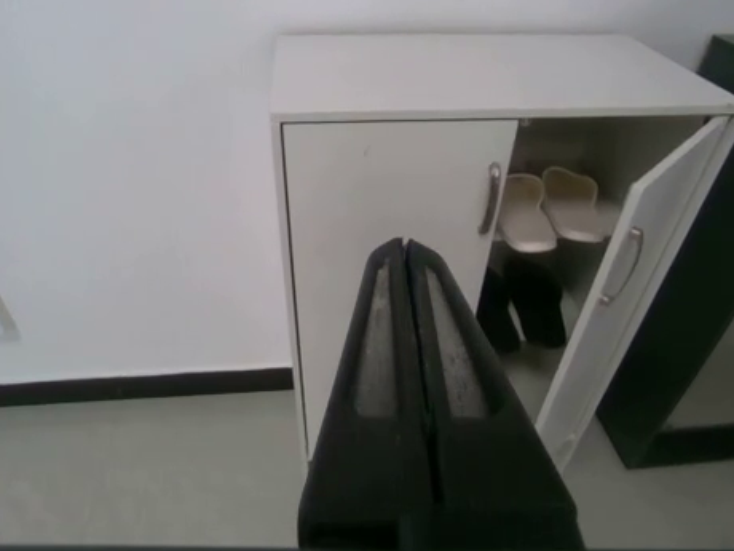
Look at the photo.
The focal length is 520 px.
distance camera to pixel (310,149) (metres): 0.571
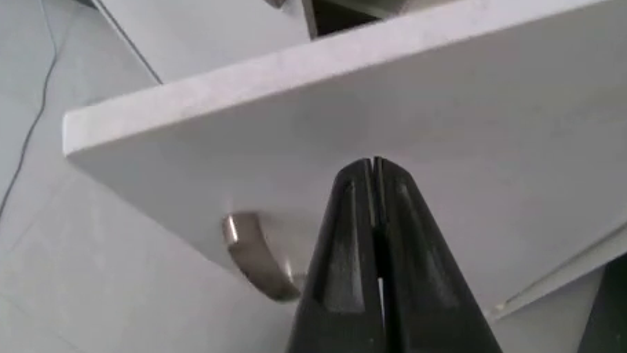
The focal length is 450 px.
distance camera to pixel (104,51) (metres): 1.295
